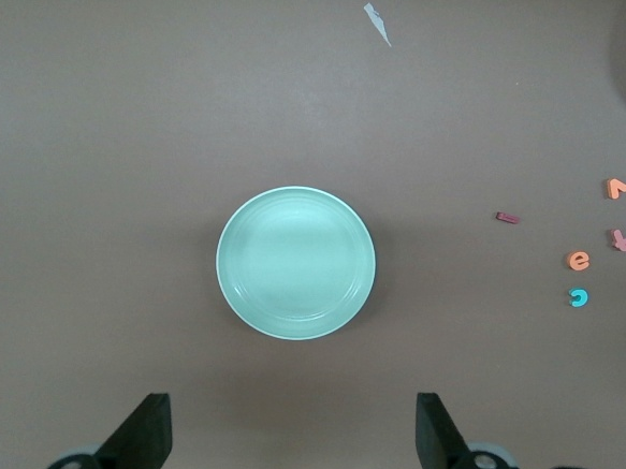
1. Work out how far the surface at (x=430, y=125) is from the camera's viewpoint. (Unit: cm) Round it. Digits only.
51
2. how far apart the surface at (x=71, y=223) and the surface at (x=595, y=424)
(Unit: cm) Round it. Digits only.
77
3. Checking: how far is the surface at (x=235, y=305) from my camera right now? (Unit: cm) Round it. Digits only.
53
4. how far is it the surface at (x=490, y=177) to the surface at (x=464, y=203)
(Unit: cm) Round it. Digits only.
4
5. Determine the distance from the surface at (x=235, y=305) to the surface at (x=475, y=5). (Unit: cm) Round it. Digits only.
46
